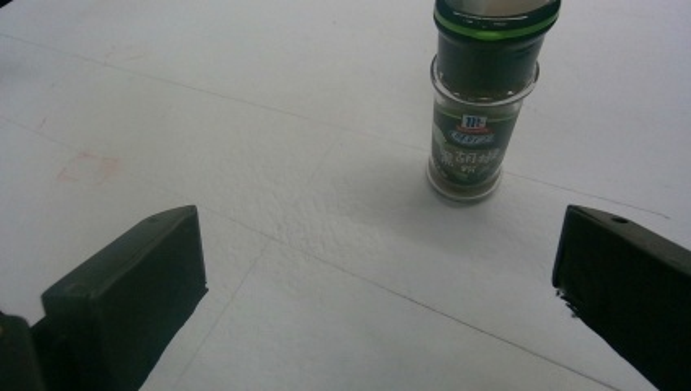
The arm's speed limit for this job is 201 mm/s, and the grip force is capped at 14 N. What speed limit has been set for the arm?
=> The arm's speed limit is 201 mm/s.
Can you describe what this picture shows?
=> A small glass spice bottle with a dark cap stands on a white surface marked with thin lines, with two dark gripper fingers at the left and right edges.
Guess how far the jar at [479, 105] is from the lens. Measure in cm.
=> 14.2
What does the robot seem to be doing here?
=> The open gripper seems to be approaching a small bottle, perhaps to pick it up.
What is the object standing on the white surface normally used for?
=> Holding and dispensing seasoning
